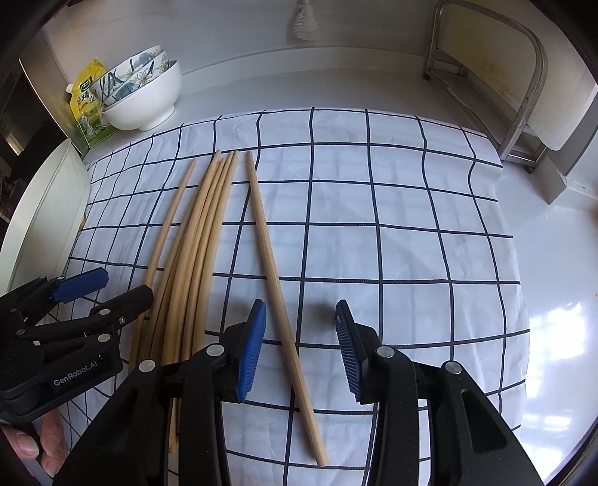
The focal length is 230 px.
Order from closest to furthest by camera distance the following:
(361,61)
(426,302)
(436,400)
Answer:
1. (436,400)
2. (426,302)
3. (361,61)

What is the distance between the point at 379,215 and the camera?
15.2cm

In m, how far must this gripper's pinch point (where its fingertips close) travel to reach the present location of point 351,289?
0.03

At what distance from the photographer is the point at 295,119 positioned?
173 mm

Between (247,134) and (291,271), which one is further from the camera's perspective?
(247,134)

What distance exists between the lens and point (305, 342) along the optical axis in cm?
12.5

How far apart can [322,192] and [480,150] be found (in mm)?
152

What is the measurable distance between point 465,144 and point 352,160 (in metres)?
0.11

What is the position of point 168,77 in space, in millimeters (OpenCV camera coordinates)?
(-173, -232, 196)

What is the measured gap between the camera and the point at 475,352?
10.4cm

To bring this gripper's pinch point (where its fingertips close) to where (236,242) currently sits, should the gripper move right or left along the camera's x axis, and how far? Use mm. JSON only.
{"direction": "left", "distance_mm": 46}

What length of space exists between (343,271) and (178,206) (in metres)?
0.15

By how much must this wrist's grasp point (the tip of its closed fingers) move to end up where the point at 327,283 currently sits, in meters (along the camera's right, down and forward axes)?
(0.015, -0.019, 0.008)

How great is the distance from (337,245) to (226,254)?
75 millimetres

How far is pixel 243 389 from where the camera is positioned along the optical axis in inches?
2.73

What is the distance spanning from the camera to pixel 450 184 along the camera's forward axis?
15.9cm

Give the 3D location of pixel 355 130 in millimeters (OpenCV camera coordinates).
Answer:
(44, -101, 164)

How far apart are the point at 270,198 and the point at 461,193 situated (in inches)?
6.25

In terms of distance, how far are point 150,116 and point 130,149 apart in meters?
0.06

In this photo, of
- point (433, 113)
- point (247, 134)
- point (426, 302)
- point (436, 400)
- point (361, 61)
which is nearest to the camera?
point (436, 400)

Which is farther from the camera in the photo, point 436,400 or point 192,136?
point 192,136

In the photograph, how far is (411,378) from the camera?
6.1cm

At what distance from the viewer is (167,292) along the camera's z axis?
0.14 m

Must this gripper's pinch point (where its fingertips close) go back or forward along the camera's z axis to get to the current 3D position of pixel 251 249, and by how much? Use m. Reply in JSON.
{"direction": "forward", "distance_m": 0.022}

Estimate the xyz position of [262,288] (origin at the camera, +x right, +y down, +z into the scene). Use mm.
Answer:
(-23, 21, 140)

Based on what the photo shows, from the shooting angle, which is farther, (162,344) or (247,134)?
(247,134)

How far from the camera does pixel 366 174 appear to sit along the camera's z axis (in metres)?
0.17
